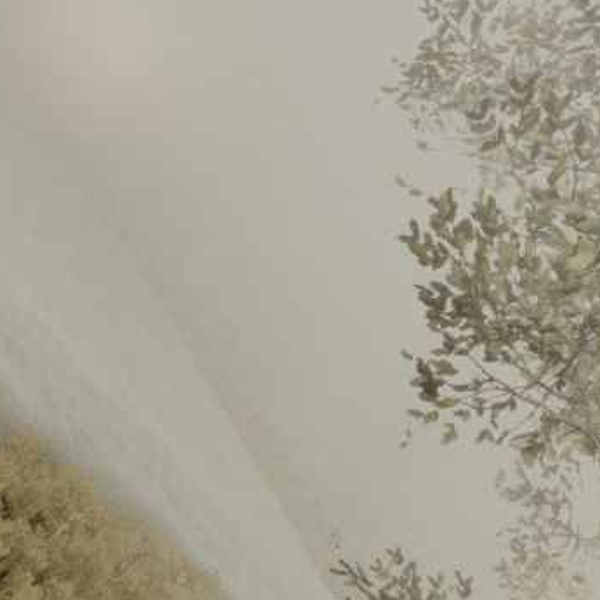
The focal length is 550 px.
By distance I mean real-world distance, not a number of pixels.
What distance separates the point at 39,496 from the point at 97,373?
28.7ft

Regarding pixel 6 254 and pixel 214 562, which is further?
pixel 6 254

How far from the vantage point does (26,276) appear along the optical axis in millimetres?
15641

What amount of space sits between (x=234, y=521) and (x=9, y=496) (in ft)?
40.3

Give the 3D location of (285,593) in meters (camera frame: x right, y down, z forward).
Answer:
(-0.58, 8.44, 17.19)

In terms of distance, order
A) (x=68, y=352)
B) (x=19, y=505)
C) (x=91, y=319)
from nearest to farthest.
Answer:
1. (x=19, y=505)
2. (x=68, y=352)
3. (x=91, y=319)

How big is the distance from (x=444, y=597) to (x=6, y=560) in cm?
519

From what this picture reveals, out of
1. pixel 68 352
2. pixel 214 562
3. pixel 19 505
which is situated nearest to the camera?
pixel 19 505

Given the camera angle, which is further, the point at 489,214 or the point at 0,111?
the point at 0,111

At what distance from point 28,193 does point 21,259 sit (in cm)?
1303

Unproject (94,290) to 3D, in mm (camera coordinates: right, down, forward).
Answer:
(-9466, -472, 24466)

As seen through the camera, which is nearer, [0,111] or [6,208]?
[6,208]

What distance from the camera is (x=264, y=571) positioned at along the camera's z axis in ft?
55.0

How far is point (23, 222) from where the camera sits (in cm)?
2113

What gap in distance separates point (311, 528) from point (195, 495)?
11428 millimetres

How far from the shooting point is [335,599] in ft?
75.3

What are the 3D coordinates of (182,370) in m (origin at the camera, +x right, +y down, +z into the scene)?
(-6.91, 3.94, 31.97)

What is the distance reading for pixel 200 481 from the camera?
17289mm

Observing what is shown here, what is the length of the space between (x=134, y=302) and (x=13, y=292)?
20.5m

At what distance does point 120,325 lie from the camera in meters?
24.2
